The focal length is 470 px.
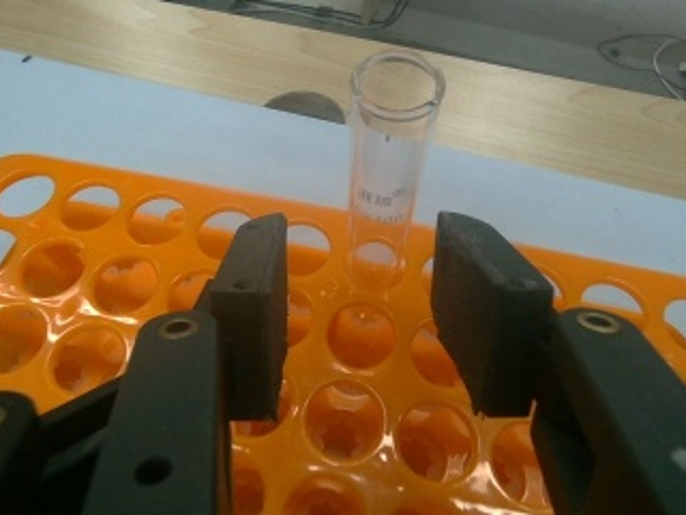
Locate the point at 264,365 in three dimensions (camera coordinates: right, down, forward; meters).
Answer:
(-0.013, 0.018, 0.076)

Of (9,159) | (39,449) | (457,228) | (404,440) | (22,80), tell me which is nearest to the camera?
(39,449)

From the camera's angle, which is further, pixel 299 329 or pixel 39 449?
pixel 299 329

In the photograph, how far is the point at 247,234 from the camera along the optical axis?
3.65 inches

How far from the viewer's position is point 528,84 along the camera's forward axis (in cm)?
28.8

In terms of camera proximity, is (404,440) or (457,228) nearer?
(457,228)

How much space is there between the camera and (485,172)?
0.221 m

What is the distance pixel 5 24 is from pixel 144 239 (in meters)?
0.270

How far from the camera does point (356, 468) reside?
108 mm

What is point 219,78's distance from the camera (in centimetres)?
28.0

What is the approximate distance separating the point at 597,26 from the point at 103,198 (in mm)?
1778

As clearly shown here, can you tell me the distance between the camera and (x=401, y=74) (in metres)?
0.080

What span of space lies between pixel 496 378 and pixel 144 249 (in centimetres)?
10.4

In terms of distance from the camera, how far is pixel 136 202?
0.474 feet

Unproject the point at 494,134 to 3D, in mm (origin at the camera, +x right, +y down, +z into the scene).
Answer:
(85, -69, 264)

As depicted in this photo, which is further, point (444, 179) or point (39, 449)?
point (444, 179)

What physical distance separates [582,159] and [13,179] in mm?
262

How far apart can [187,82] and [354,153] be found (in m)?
0.228

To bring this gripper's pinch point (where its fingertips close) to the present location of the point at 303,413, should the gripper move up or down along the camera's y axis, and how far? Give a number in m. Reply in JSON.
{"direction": "down", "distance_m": 0.032}

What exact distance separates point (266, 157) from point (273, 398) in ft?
0.521

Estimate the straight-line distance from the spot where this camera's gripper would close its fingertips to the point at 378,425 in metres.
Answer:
0.034

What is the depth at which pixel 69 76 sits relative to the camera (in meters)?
0.243

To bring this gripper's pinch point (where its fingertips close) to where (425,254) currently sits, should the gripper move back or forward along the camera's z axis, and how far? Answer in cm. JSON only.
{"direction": "forward", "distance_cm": 2.7}

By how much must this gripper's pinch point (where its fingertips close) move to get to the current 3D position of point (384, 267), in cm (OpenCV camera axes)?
(0.6, -0.4, 1.0)

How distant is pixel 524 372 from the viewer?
7.8 cm

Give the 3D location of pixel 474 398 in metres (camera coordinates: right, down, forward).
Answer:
(0.023, 0.025, 0.083)

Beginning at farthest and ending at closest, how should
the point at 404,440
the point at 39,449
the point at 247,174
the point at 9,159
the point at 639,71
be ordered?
the point at 639,71
the point at 247,174
the point at 9,159
the point at 404,440
the point at 39,449
